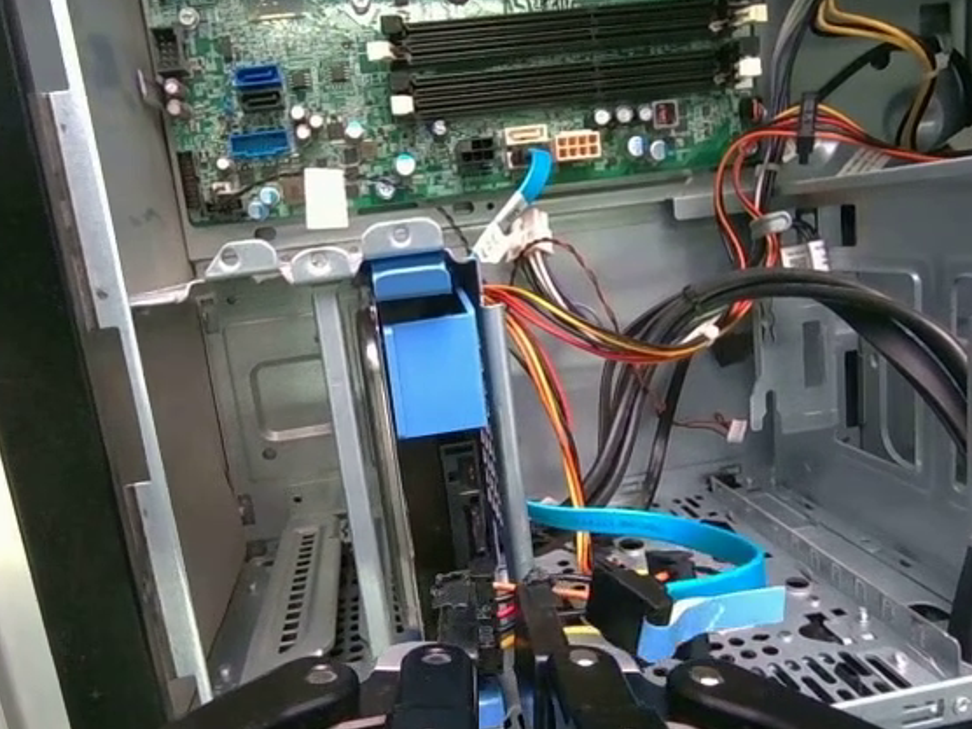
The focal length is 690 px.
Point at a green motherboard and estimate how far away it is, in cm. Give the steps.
Location: (266, 16)
Edges: (159, 76), (736, 76)
Span in pixels = 736 - 159 = 577 px
Actual span ≈ 23.6 cm
Distance from the camera = focal length × actual span / span in pixels = 690 × 23.6 / 577 = 28.2 cm
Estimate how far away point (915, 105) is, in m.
0.278
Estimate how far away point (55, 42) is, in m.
0.128
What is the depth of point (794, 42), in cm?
29.1
